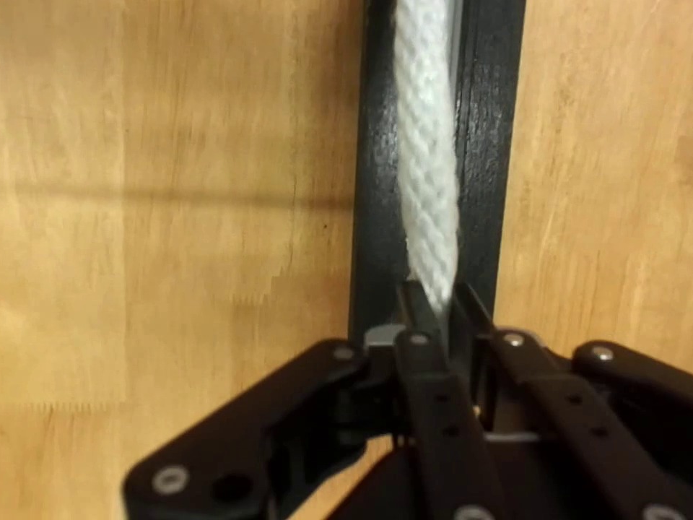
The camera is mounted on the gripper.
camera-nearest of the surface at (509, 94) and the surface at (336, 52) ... surface at (509, 94)
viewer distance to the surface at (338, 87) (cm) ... 27
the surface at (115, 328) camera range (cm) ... 28
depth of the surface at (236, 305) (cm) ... 29
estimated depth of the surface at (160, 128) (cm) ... 27
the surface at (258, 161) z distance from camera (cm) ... 28
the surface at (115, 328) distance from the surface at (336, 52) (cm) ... 19
